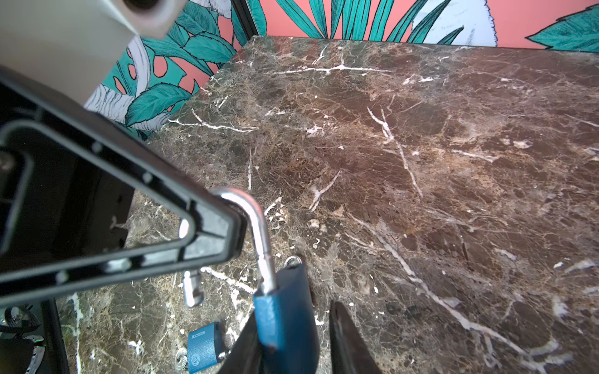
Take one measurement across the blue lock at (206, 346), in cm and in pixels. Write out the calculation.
True span ~ 3.9 cm
Endpoints: (187, 354), (222, 340)
Apparent span = sqrt((222 - 187)**2 + (354 - 340)**2) = 38 px
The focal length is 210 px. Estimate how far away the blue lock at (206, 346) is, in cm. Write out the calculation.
Depth = focal length * true span / apparent span = 210 * 3.9 / 38 = 21.6 cm
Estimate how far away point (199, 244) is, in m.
0.066
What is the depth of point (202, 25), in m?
0.568
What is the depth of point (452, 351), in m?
0.178
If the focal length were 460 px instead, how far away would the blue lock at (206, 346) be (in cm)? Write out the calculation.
Depth = focal length * true span / apparent span = 460 * 3.9 / 38 = 47.2 cm
